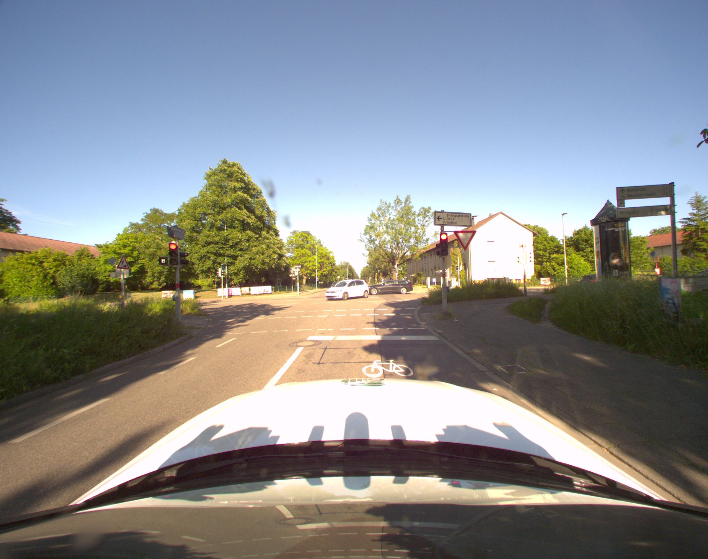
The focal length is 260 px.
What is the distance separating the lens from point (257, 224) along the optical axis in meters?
33.2

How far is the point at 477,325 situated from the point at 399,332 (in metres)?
2.34

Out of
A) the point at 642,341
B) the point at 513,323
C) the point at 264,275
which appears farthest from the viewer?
the point at 264,275

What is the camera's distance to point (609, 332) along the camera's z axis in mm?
5394

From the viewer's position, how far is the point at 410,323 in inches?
354

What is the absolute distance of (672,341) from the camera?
4326 mm

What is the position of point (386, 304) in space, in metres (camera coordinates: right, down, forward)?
(1.63, 1.54, 15.67)

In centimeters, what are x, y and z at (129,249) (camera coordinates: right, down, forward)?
(-2780, -341, 3207)

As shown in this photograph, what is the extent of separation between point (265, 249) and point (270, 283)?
1046cm

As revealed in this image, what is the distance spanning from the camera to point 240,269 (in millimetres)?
29676

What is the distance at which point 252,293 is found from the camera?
31.2m

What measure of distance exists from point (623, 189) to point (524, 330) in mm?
3603

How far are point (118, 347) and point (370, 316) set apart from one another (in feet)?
24.8

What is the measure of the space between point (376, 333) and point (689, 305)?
6.22 metres

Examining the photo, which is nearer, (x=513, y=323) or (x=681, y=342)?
(x=681, y=342)

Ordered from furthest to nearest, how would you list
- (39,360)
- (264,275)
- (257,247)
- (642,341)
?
(264,275)
(257,247)
(642,341)
(39,360)

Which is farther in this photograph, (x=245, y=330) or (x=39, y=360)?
(x=245, y=330)

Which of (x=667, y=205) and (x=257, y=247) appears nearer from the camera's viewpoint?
(x=667, y=205)

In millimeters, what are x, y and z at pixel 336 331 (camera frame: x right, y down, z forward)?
(-654, 1535, 7746)

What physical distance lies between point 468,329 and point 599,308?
2835mm

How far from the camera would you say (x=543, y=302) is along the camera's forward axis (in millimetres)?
10870

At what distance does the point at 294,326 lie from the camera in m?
8.87

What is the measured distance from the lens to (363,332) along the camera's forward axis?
7512mm
